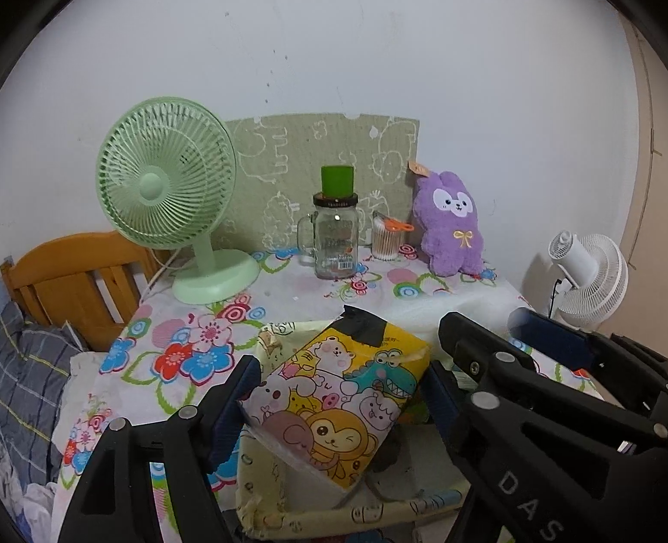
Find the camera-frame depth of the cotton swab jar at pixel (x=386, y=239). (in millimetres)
499 mm.

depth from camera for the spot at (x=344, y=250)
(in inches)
17 in.

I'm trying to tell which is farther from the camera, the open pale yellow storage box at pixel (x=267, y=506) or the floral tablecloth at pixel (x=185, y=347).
The floral tablecloth.

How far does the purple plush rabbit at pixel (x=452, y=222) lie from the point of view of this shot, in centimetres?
45 cm.

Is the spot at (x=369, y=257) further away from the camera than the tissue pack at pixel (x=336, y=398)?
Yep.

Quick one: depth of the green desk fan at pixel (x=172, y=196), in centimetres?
28 cm.

